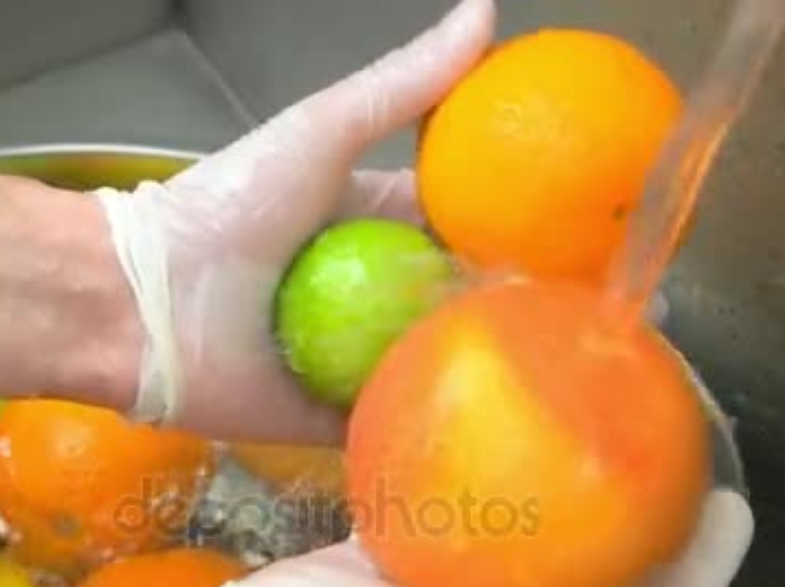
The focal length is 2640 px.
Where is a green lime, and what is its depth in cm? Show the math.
Pixel: (355, 302)
Endpoints: (295, 372), (418, 229)
Apparent size = sqrt((418 - 295)^2 + (372 - 229)^2) = 189 px
Real size ≈ 5.4 cm
Depth = focal length * real size / apparent size = 2640 * 5.4 / 189 = 75.4 cm
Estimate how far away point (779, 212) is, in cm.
81.1
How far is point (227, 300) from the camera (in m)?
0.79
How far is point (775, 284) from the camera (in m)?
0.82
